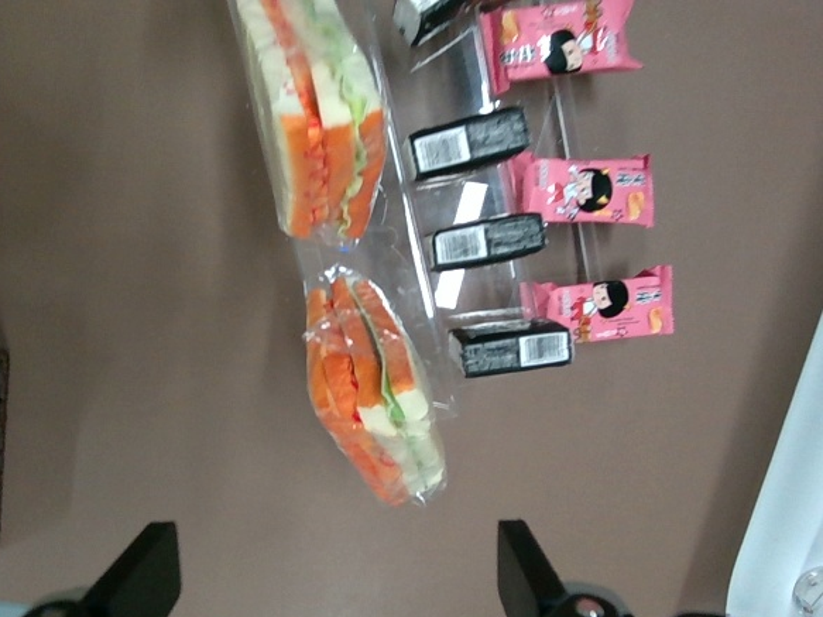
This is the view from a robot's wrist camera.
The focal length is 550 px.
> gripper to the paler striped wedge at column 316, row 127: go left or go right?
left
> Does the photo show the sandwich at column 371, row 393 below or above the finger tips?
above
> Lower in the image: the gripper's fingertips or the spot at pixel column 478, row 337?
the gripper's fingertips
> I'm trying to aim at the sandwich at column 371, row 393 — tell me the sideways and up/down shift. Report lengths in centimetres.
0.7 to the right, 1.6 up
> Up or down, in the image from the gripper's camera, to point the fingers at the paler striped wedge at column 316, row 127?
up
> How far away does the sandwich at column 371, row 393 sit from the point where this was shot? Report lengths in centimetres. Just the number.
24.9
